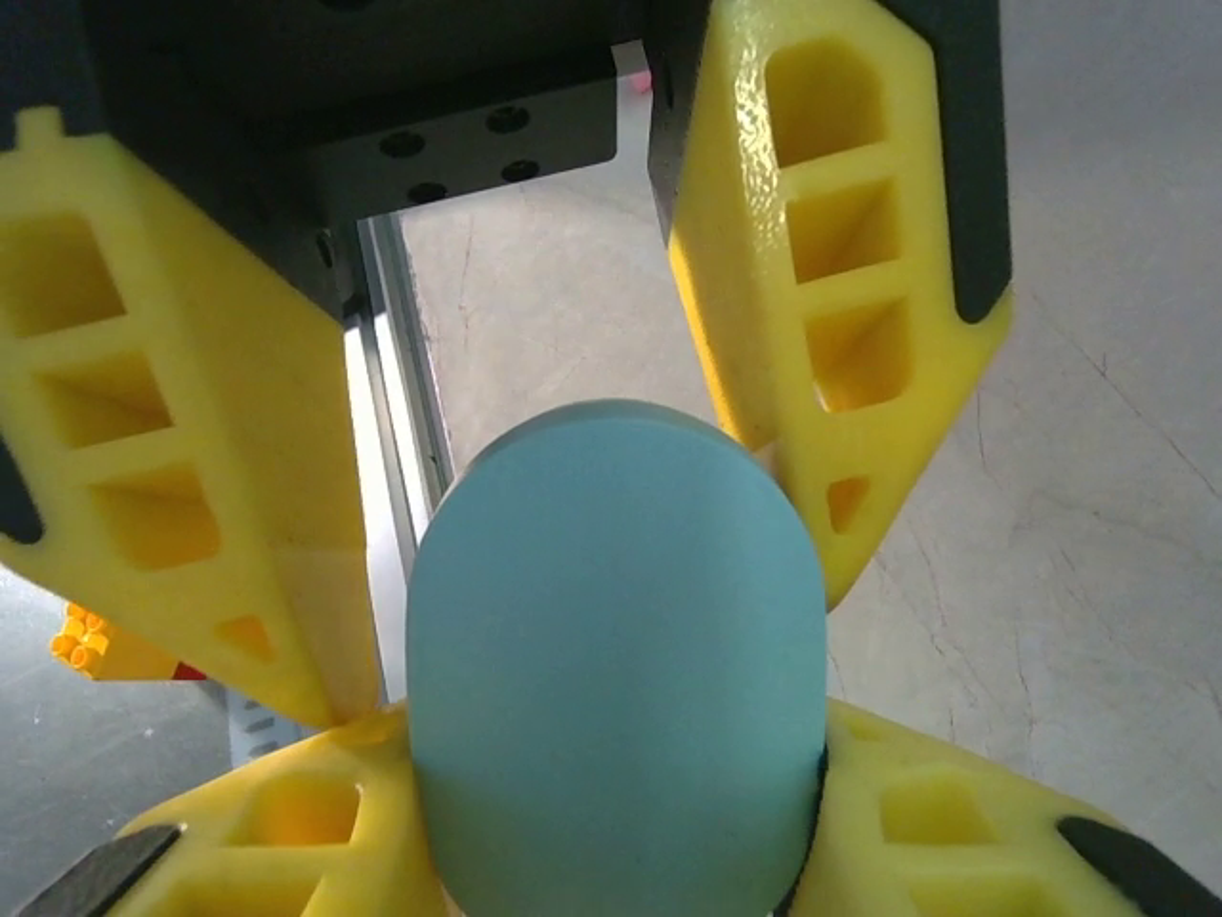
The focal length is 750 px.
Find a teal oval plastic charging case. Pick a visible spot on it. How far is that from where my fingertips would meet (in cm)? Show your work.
Where the fingertips would meet: at (614, 744), depth ~ 9.3 cm
Teal oval plastic charging case: at (617, 644), depth ~ 6.9 cm
Ahead = object depth - fingertip depth = 6.9 - 9.3 = -2.4 cm
Right of the fingertips ~ 0.0 cm
Down from the fingertips ~ -1.8 cm
Straight-line distance = sqrt(ahead**2 + right**2 + down**2) = sqrt((-2.4)**2 + 0.0**2 + (-1.8)**2) = 3.0 cm
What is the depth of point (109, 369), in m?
0.068
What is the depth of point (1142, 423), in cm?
25.1
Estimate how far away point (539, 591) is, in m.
0.069
